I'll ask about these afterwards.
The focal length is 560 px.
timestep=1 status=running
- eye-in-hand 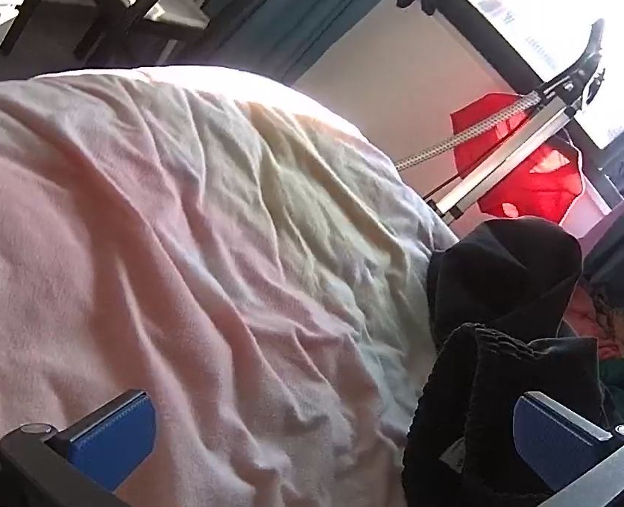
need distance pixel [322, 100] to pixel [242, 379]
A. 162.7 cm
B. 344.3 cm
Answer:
A
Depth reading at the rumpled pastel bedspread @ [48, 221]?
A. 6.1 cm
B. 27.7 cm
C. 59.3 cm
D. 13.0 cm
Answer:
B
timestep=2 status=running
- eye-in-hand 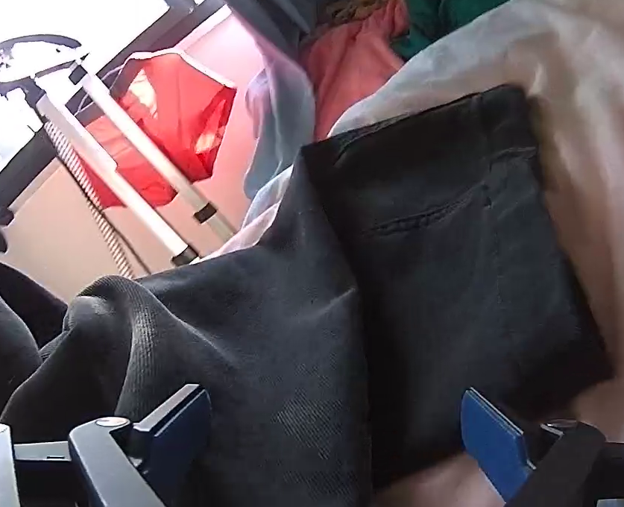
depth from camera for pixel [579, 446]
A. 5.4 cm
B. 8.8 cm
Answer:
B
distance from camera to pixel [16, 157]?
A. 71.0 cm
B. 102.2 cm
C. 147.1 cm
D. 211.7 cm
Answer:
C
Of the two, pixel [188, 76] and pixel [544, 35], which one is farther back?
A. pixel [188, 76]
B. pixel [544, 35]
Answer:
A
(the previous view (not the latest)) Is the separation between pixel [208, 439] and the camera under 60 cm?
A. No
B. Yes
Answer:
B
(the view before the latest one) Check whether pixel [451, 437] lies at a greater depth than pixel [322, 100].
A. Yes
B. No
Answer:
B
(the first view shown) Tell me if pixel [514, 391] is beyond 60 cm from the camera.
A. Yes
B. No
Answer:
B
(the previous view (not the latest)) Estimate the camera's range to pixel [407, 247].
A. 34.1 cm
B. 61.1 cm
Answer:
B
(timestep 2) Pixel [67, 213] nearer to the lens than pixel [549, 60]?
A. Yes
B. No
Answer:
B
